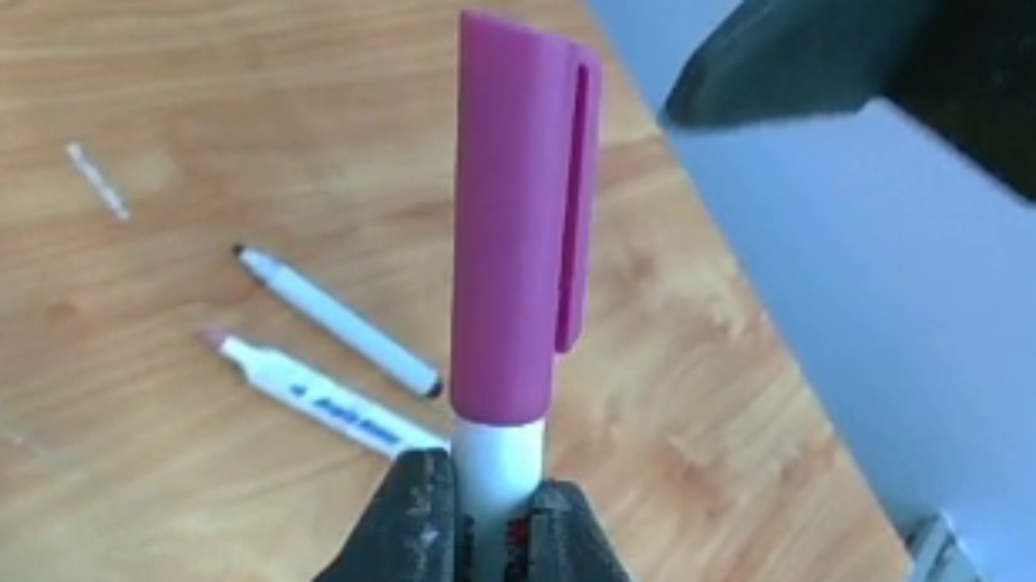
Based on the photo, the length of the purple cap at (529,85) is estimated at 4 cm.
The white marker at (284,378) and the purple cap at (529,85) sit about 27 cm from each other.
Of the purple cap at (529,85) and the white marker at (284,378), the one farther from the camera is the white marker.
